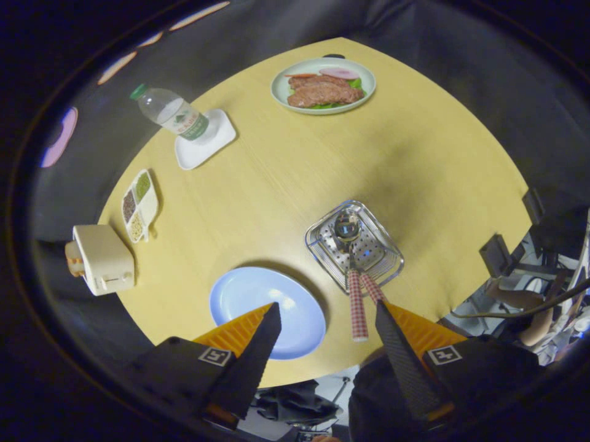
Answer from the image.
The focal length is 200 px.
(1) What distance is the blue plate at (243, 291) from the camera at (centimeters)? Format: JSON
Solution: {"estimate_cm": 31.8}
(2) Give the 3D distance separating pixel (485, 228) and pixel (326, 288). I need it in centimeters. Format: JSON
Solution: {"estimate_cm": 32.0}
(3) Any idea how far pixel (375, 134) is from pixel (385, 193) (centimeters)? Format: JSON
Solution: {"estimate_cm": 12.7}
